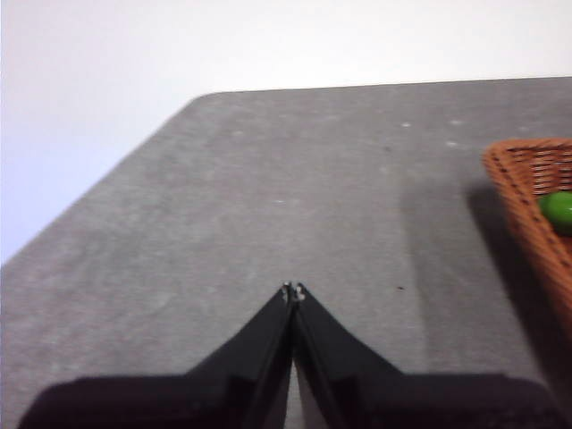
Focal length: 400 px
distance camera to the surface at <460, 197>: 0.396 m
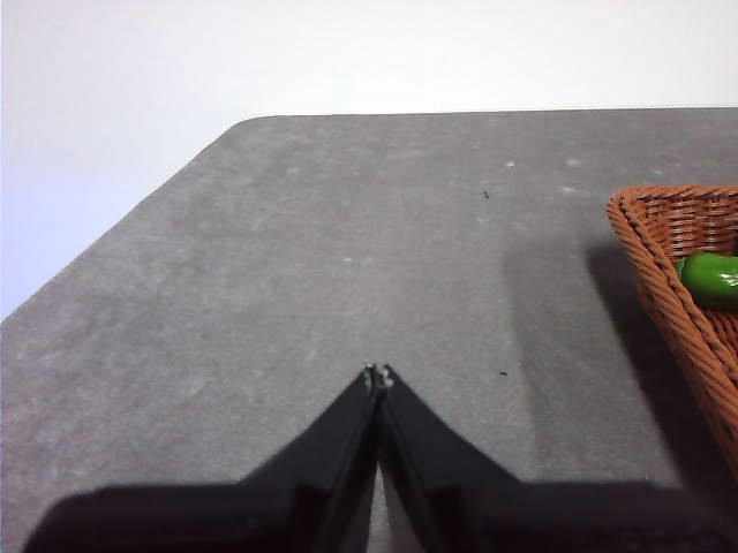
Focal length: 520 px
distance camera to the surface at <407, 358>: 0.314 m
